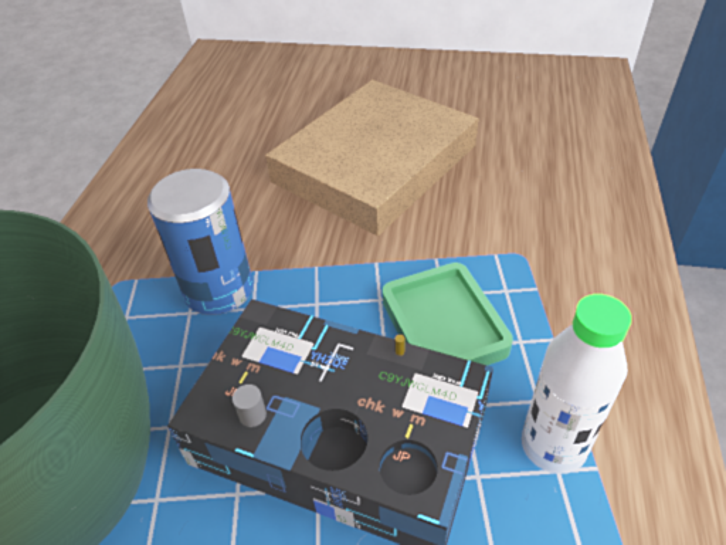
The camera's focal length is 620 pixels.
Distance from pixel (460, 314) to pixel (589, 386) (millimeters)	185 mm
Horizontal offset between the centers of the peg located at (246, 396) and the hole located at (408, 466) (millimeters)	113 mm
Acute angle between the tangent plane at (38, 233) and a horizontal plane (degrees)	90°
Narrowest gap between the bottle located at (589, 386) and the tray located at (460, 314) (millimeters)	57 mm
